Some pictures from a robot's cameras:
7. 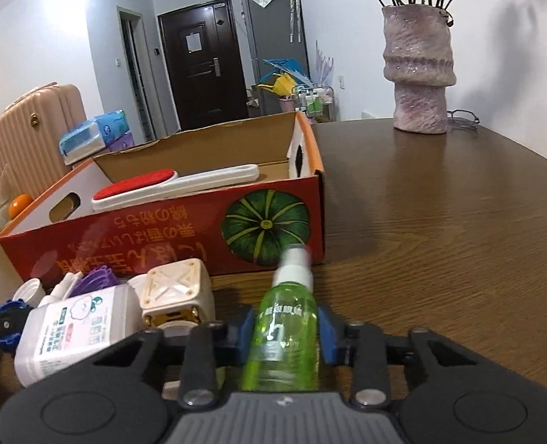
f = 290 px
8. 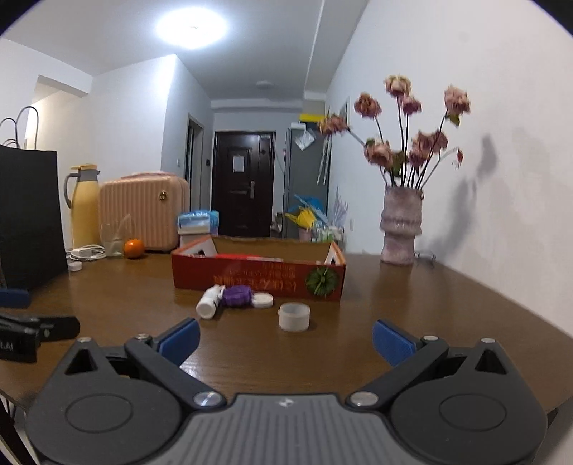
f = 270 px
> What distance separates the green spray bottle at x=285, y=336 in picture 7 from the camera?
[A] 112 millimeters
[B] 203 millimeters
A
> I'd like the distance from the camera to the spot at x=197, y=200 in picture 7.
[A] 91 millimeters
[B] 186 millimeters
B
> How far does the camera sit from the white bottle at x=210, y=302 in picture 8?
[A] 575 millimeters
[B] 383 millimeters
B
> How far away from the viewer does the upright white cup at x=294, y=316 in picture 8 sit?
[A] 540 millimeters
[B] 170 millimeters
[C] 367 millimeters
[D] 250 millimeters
C
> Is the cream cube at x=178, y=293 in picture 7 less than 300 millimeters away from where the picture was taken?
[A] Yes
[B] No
A
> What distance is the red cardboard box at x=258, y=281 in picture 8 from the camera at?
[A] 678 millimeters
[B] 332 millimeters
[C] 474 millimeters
C
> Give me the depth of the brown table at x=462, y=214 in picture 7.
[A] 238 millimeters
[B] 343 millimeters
A
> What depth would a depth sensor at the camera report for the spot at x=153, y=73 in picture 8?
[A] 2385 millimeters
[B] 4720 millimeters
A
